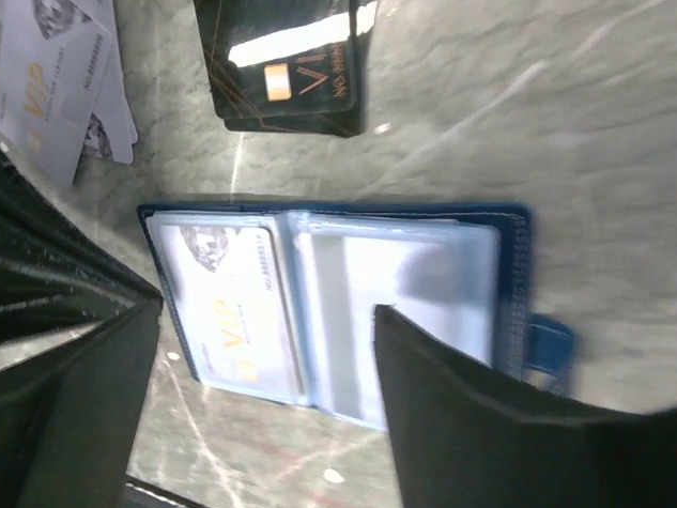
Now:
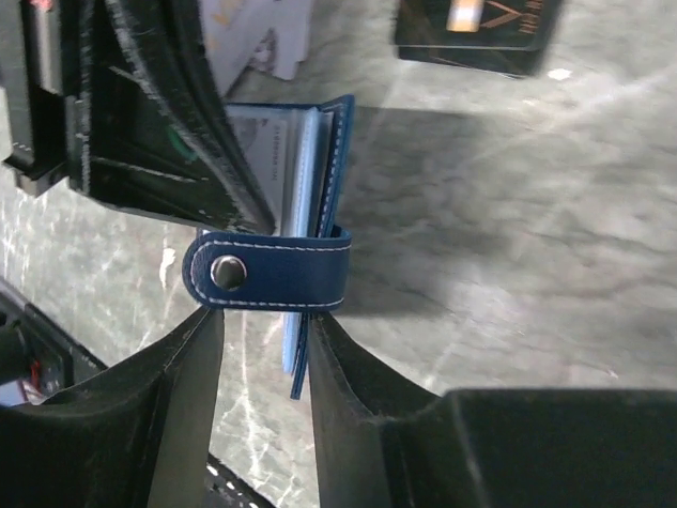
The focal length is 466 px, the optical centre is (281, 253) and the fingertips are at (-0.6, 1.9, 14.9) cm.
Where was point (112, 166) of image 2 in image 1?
out of view
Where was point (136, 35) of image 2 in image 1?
out of view
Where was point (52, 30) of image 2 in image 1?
out of view
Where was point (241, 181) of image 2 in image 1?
[109, 277]
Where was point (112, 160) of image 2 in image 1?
out of view
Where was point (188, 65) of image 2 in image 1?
[1, 199]
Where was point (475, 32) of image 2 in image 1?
[291, 99]
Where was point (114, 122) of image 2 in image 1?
out of view
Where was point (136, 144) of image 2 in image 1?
out of view
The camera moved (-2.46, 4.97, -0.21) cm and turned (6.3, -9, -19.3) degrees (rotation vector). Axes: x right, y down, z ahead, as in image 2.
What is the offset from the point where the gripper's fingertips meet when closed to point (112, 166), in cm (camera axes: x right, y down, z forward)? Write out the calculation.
Match in image 1: out of view, so can't triangulate
Depth by eye ≈ 18.9 cm
Right of the camera = (x - centre x) · depth / focal length = (112 - 281) · 18.9 / 466 = -6.9 cm
Down from the camera = (y - centre y) · depth / focal length = (166 - 253) · 18.9 / 466 = -3.5 cm
From the fingertips = (right, down, depth) - fingertips = (-6.9, -3.5, 18.9) - (-0.6, 1.9, 14.9) = (-6.3, -5.4, 4.0) cm
If I closed now, would that point be between the fingertips? no
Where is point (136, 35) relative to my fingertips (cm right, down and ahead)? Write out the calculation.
Match in image 1: out of view, so can't triangulate
Depth by eye ≈ 14.9 cm
Right of the camera = (x - centre x) · depth / focal length = (136 - 281) · 14.9 / 466 = -4.6 cm
Down from the camera = (y - centre y) · depth / focal length = (35 - 253) · 14.9 / 466 = -7.0 cm
From the fingertips = (right, down, depth) - fingertips = (-4.6, -7.0, 14.9) - (-0.6, 1.9, 14.9) = (-4.0, -8.9, 0.0) cm
If I closed now, would that point be between the fingertips? no
